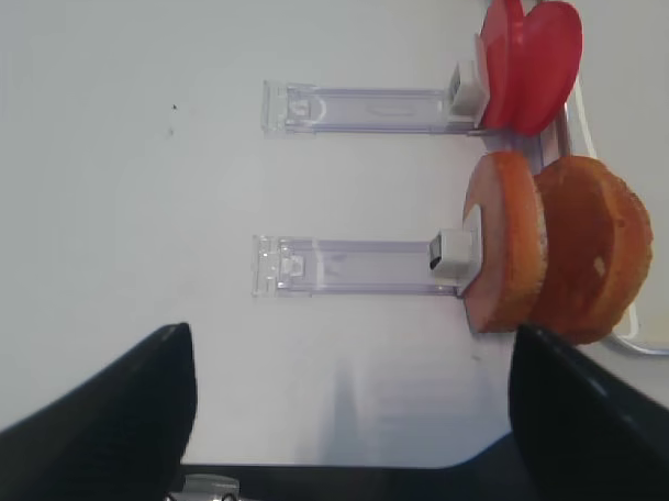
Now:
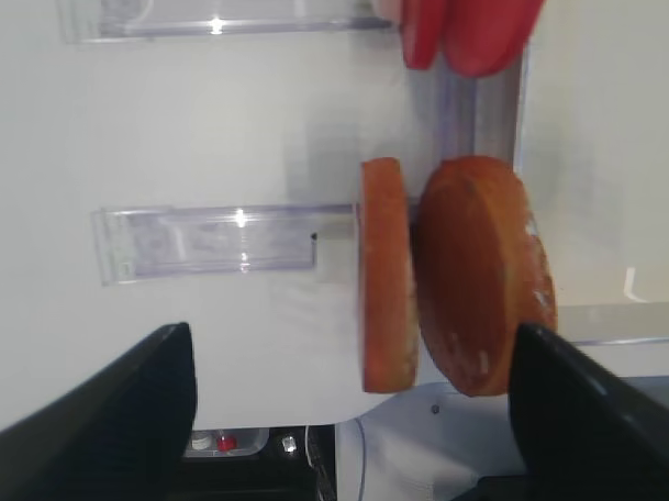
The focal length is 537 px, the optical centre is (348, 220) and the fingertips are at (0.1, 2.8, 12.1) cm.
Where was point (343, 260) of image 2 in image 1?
[463, 249]
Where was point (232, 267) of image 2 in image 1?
[355, 289]
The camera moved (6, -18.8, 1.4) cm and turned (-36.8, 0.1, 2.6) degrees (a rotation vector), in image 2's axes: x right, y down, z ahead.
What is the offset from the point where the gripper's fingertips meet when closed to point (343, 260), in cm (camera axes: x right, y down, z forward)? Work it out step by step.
Match in image 1: (463, 249)
Lens distortion: small
Corrected for the turn = (463, 249) rotated by (36.8, -0.1, -2.6) degrees = (478, -145)
Parallax in y = -145 - 260 = -405 px
Pixels from centre = -145 - 220 = -365 px
Depth = (focal length * move down - pixels from centre * move ahead) / parallax = (537 * (-18.8) - (-365) * 1.4) / (-405) = (-10095.6 - (-511)) / (-405) = -9584.6 / (-405) = 23.7 cm
Right of the camera = (x - centre x) * depth / focal length = (343 - 348) * 23.7 / 537 = -0.2 cm
Down from the camera = (y - centre y) * depth / focal length = (260 - 220) * 23.7 / 537 = 1.8 cm
Offset = (right, down, depth) - fingertips = (-0.2, 1.8, 23.7) - (0.1, 2.8, 12.1) = (-0.3, -1.0, 11.6) cm
If I closed now, would that point be between the fingertips? no
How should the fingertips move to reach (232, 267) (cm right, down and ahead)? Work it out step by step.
Match in image 1: (355, 289)
Lens distortion: small
Corrected for the turn = (355, 289) rotated by (36.8, -0.1, -2.6) degrees = (350, -84)
Parallax in y = -84 - 267 = -351 px
Pixels from centre = -84 - 220 = -304 px
Depth = (focal length * move down - pixels from centre * move ahead) / parallax = (537 * (-18.8) - (-304) * 1.4) / (-351) = (-10095.6 - (-425.6)) / (-351) = -9670 / (-351) = 27.5 cm
Right of the camera = (x - centre x) * depth / focal length = (232 - 348) * 27.5 / 537 = -5.9 cm
Down from the camera = (y - centre y) * depth / focal length = (267 - 220) * 27.5 / 537 = 2.4 cm
Offset = (right, down, depth) - fingertips = (-5.9, 2.4, 27.5) - (0.1, 2.8, 12.1) = (-6.0, -0.4, 15.4) cm
If I closed now, would that point be between the fingertips? no
